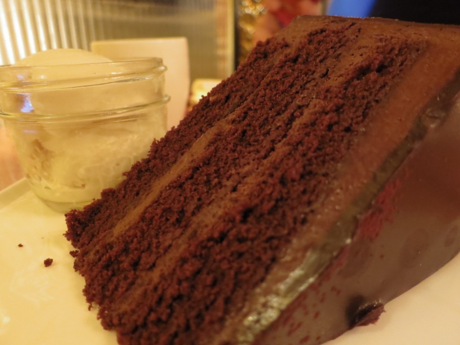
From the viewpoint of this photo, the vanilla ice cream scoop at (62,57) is 8.9in away.
